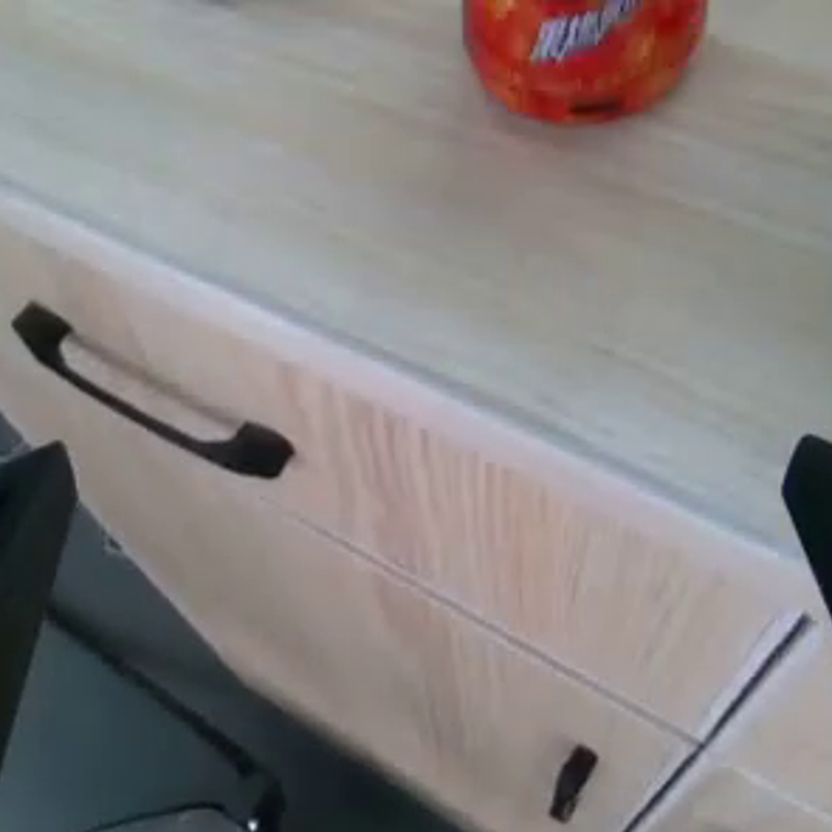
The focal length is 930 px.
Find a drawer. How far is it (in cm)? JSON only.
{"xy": [627, 602], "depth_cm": 27.1}
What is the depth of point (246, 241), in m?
0.263
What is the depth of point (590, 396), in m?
0.226
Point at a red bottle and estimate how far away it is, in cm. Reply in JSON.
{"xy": [576, 57], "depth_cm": 23.7}
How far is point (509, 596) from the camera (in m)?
0.336
